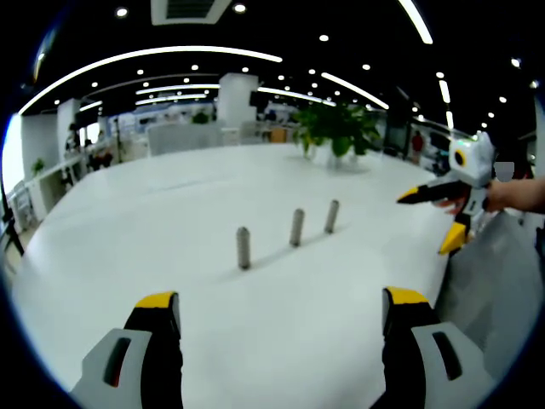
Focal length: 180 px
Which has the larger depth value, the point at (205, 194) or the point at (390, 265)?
the point at (205, 194)
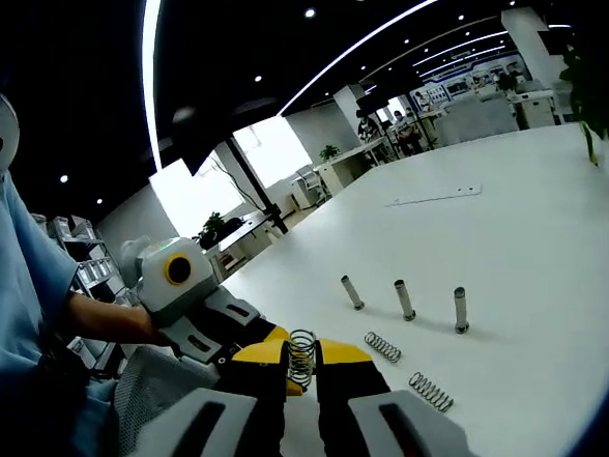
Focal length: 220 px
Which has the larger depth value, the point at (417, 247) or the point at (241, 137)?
the point at (241, 137)
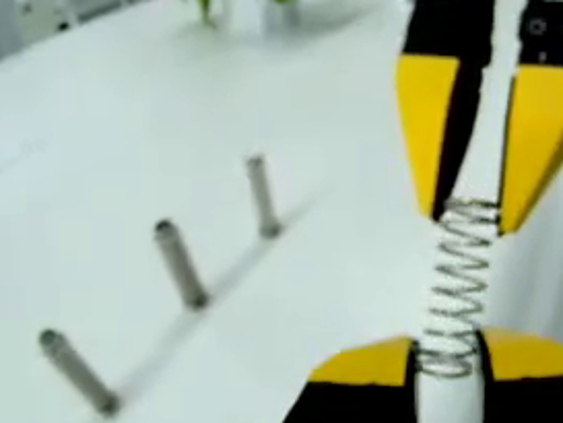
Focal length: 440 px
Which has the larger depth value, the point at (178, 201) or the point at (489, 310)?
the point at (178, 201)
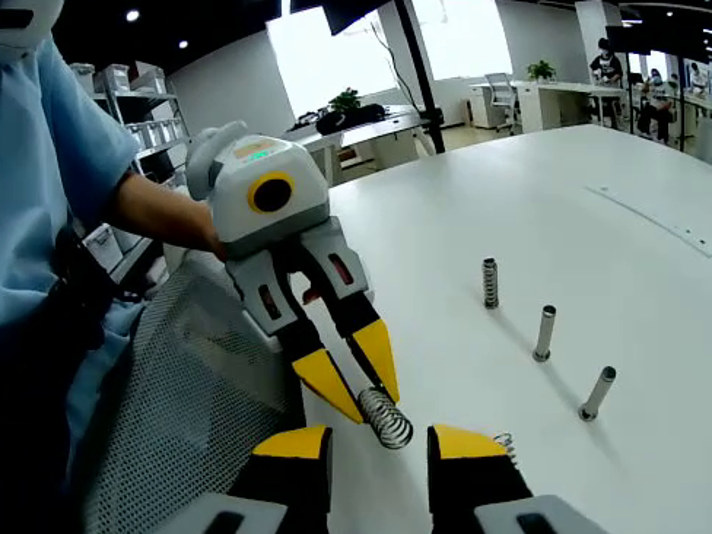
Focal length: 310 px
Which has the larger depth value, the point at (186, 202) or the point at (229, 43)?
the point at (229, 43)
